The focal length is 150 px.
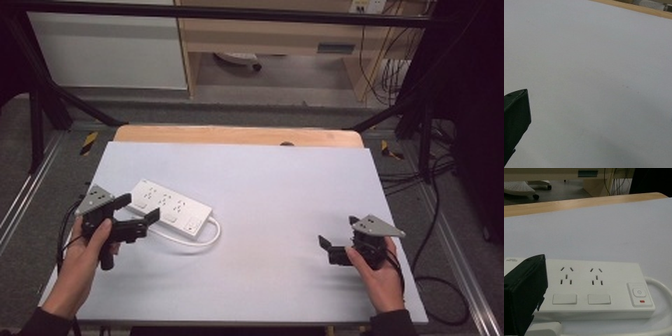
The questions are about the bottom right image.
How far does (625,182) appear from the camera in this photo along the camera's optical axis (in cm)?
169.4

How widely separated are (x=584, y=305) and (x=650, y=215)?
0.368m

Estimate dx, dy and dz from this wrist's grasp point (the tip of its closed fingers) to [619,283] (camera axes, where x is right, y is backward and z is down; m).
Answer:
(0.032, -0.108, 0.039)

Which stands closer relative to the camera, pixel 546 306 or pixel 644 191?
pixel 546 306

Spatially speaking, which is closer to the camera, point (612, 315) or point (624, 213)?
point (612, 315)

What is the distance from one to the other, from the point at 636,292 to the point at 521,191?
170.3cm

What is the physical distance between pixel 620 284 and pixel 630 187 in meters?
1.603

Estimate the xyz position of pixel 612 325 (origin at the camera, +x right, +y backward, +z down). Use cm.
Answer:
(3.2, -19.9, 9.8)

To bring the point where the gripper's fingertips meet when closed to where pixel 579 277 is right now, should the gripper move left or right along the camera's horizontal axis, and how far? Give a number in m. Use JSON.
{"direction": "left", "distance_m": 0.026}

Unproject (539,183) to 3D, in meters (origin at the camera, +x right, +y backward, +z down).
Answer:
(-0.587, -1.864, -0.827)

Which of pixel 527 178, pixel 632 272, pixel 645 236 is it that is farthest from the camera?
pixel 527 178

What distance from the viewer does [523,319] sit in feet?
0.229

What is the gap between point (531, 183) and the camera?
72.14 inches

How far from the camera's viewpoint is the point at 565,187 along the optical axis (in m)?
2.059

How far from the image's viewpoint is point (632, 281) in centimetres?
22.7

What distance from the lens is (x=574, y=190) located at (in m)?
2.015

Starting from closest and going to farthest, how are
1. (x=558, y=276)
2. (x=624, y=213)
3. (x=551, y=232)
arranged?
1. (x=558, y=276)
2. (x=551, y=232)
3. (x=624, y=213)

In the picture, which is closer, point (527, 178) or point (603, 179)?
point (527, 178)

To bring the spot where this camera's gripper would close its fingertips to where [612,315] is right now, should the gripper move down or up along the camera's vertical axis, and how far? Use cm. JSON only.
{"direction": "down", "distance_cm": 7.5}

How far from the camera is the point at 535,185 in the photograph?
1.901m

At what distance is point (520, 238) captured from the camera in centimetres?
30.6

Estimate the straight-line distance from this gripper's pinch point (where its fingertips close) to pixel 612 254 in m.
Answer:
0.193

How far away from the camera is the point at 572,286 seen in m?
0.209

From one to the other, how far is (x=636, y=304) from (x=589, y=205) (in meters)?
0.364

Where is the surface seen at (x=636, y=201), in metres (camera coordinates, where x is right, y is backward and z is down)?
(0.181, -0.556, -0.189)

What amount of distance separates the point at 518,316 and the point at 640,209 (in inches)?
18.86

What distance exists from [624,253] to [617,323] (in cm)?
14.6
